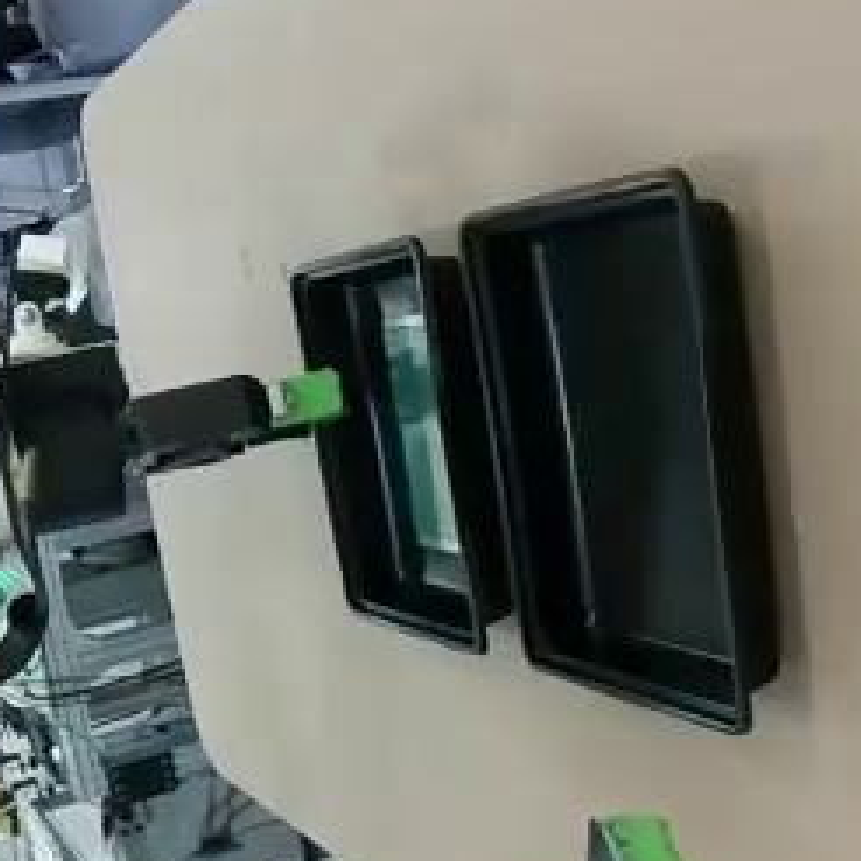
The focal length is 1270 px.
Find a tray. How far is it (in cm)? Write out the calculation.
Location: (610, 306)
Edge pixels: (590, 191), (669, 710)
Apparent size = sqrt((669 - 590)**2 + (710 - 191)**2) = 525 px
Real size ~ 19.0 cm
Depth = focal length * real size / apparent size = 1270 * 19.0 / 525 = 46.0 cm
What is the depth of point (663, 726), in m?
0.498
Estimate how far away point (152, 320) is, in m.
0.976
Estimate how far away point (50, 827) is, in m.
2.714
